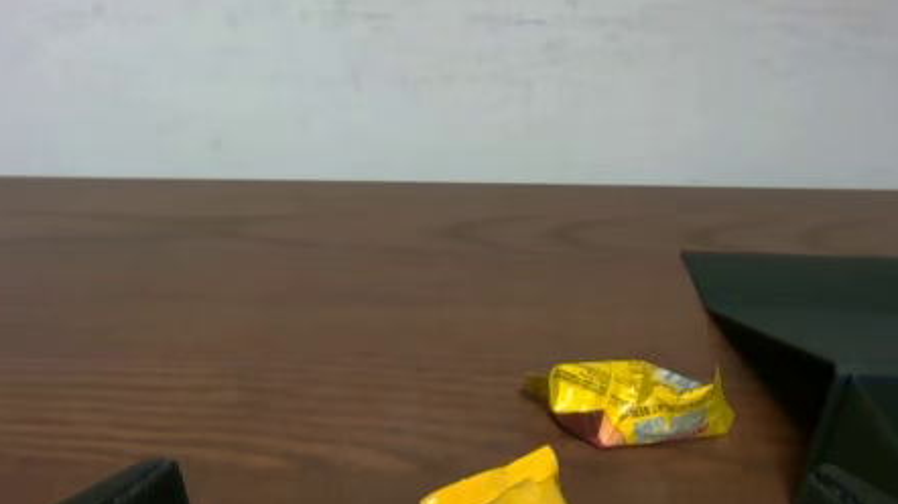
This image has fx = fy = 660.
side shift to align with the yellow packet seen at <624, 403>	7.0 cm to the right
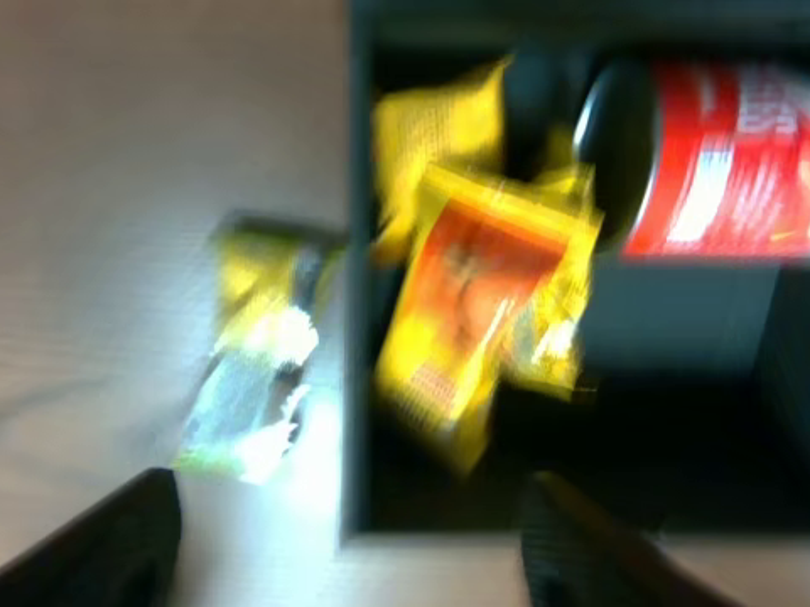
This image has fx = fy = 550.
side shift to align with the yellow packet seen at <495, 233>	5.3 cm to the right
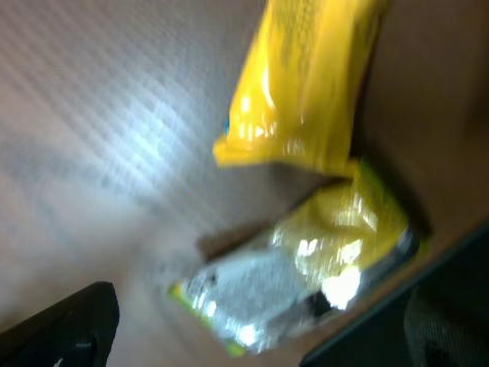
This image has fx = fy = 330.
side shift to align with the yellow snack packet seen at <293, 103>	1.4 cm to the right
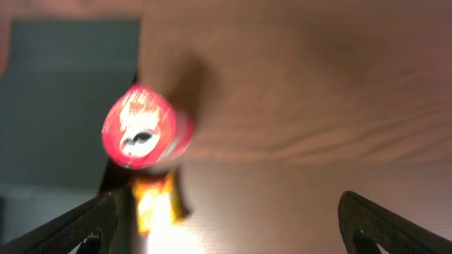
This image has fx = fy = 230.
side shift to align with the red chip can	7.6 cm to the left
